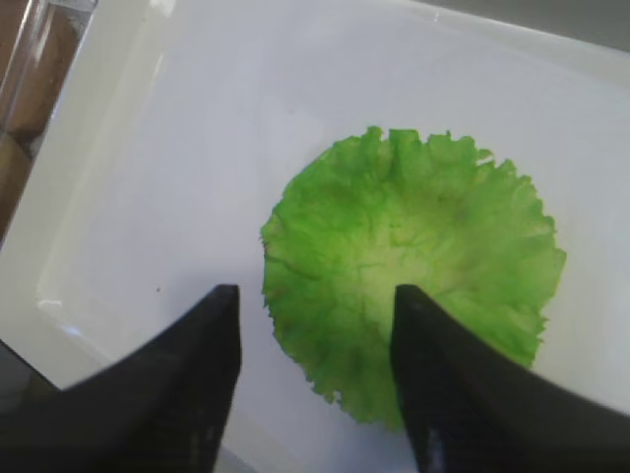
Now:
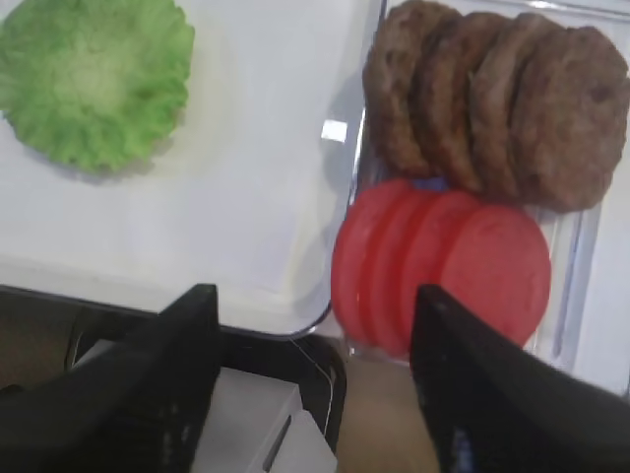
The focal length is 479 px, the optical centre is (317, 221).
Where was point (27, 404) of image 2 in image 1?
on the gripper
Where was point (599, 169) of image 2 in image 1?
out of view
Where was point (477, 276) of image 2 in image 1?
out of view
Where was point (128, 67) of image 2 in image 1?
[442, 281]
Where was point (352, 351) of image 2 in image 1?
out of view
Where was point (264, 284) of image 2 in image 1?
out of view
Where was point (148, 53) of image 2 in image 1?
[478, 270]
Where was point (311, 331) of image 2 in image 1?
out of view
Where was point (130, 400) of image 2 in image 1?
on the gripper
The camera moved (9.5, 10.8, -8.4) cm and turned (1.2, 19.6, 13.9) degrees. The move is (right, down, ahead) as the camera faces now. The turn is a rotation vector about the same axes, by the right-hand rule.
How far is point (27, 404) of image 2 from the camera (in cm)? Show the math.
Same point in image 1: it moves with the camera, so can't triangulate
Depth by eye ≈ 6.5 cm
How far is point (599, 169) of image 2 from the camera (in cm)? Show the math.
Same point in image 1: out of view, so can't triangulate
Depth by eye ≈ 24.1 cm
